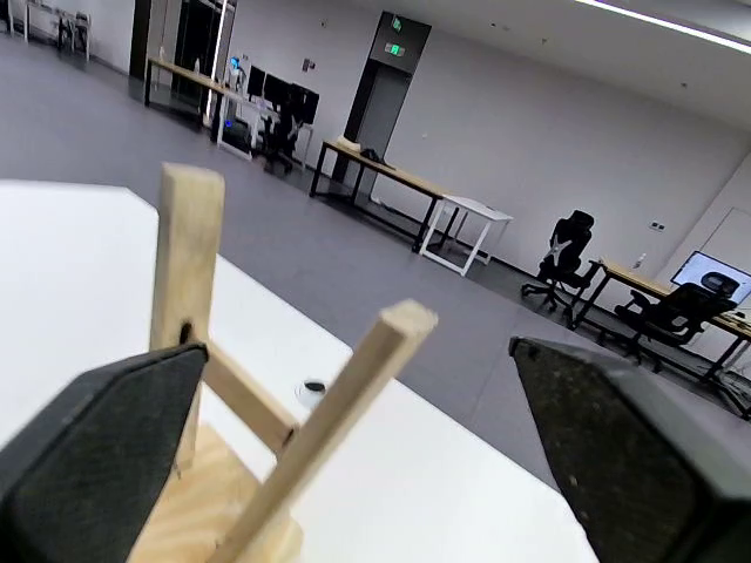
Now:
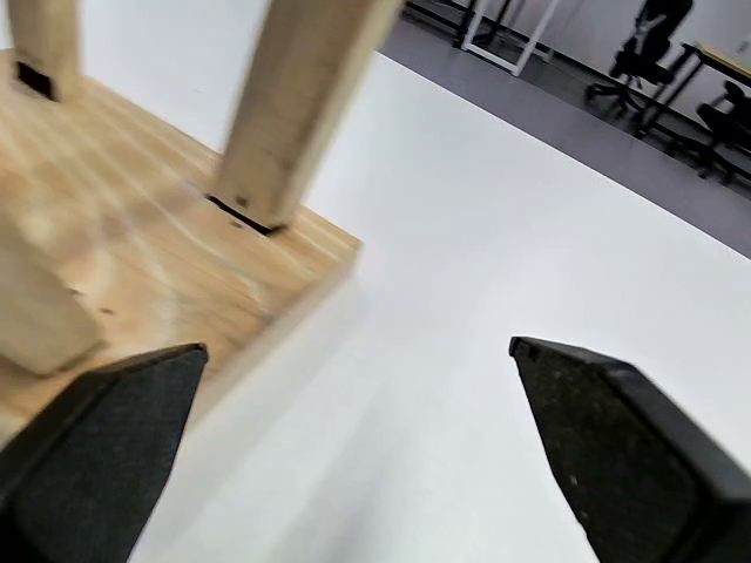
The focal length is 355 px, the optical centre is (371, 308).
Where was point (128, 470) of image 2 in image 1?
on the gripper
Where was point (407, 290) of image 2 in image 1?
out of view
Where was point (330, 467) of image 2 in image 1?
out of view
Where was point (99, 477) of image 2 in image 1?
on the gripper
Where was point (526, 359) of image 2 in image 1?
on the gripper
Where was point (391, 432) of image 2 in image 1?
out of view
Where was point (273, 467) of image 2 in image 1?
out of view
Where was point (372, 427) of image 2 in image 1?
out of view
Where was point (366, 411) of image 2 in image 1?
out of view
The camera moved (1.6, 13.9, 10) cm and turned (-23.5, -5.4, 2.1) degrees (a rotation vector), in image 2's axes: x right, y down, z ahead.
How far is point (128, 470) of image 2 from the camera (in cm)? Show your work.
In image 1: it moves with the camera, so can't triangulate
Estimated depth: about 6.7 cm
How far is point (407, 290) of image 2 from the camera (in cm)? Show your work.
In image 1: out of view, so can't triangulate
Estimated depth: about 19.9 cm
